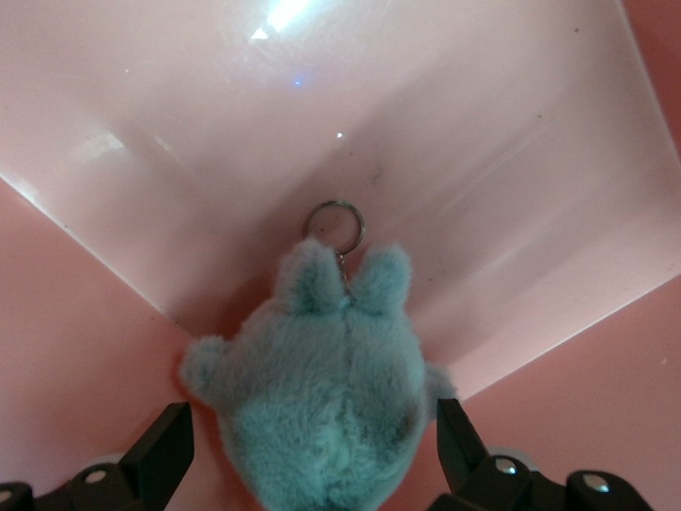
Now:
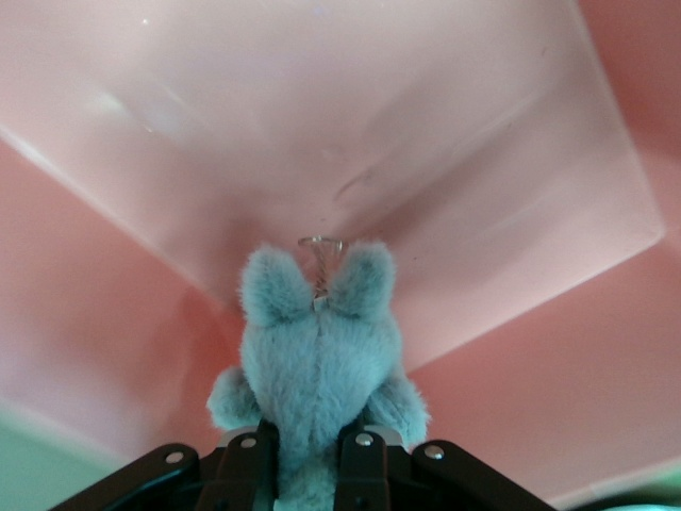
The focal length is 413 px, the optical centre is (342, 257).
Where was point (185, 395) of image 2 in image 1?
hidden
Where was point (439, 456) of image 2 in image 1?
on the gripper
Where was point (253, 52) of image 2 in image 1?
[249, 19]
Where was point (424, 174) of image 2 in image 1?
[443, 173]
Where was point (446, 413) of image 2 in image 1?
hidden
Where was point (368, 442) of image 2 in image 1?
on the gripper
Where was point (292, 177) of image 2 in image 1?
[288, 175]
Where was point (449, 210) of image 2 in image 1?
[471, 219]
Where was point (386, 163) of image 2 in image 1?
[400, 160]
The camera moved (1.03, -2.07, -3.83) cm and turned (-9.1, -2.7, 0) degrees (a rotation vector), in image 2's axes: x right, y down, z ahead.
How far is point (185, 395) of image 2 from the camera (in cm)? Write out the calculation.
Match in image 1: hidden, so can't triangulate
Depth ~ 19.5 cm
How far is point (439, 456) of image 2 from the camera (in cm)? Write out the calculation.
Match in image 1: it moves with the camera, so can't triangulate
Depth ~ 10.6 cm
